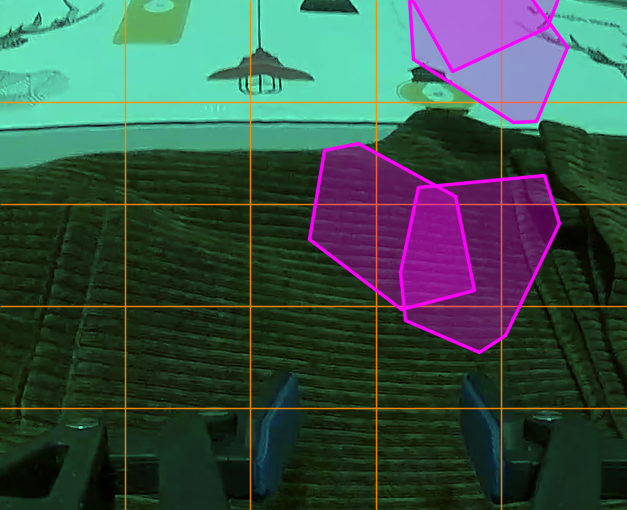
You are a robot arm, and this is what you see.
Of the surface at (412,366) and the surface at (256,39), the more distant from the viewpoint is the surface at (256,39).
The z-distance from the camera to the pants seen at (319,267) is 10.8 inches.
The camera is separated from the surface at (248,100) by 16.7 inches.
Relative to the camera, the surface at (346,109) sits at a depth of 16.8 inches.
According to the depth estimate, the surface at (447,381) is 9.6 inches from the camera.
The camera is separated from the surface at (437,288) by 10.9 inches.
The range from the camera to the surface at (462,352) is 10.0 inches.
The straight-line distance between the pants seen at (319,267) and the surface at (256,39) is 11.9 inches.
